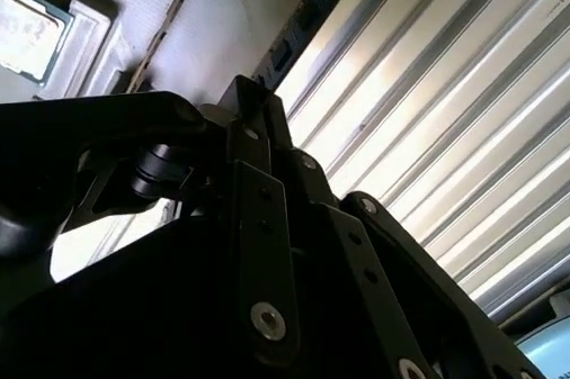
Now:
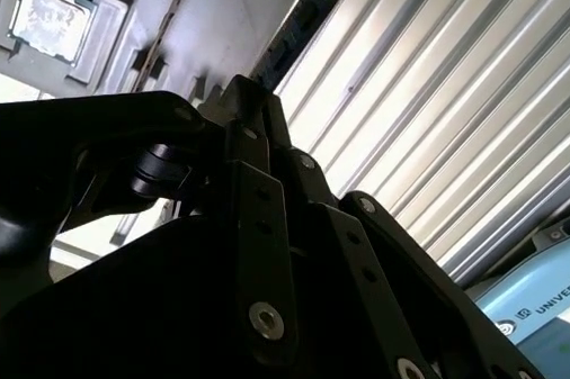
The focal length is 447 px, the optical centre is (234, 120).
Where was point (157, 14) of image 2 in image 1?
[145, 30]
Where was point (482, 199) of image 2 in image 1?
[497, 255]
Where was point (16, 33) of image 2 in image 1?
out of view
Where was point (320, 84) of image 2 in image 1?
[329, 122]
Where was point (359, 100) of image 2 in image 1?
[371, 143]
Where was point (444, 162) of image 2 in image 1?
[460, 213]
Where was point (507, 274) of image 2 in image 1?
[520, 340]
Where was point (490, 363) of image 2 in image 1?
on the gripper
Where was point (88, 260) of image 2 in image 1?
hidden
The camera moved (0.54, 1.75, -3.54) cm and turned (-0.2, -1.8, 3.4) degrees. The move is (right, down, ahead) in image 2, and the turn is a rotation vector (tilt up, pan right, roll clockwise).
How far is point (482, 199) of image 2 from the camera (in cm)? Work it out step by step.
In image 1: (497, 255)
Lens distortion: small
Without the rotation = (497, 255) rotated by (0.2, 1.8, -3.4) degrees = (524, 239)
Parallax in x = 524 - 482 = 42 px
Pixels from centre = 524 - 234 = 290 px
Depth = (focal length × move right - pixels from centre × move ahead) / parallax = (447 × 0.54 - 290 × (-3.54)) / 42 = (241.38 - (-1026.6)) / 42 = 1267.98 / 42 = 30.2 cm
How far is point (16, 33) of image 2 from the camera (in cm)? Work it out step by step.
In image 1: out of view, so can't triangulate
Estimated depth ≈ 22.4 cm
